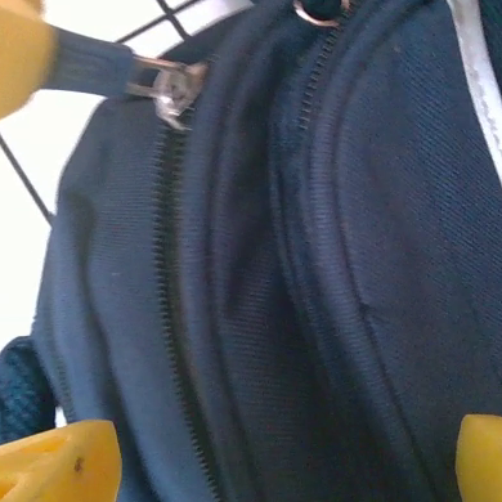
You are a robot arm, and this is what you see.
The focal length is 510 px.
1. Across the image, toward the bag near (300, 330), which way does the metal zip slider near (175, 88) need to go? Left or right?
right
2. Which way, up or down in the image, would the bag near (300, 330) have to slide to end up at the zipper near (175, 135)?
up
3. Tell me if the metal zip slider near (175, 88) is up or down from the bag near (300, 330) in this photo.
up
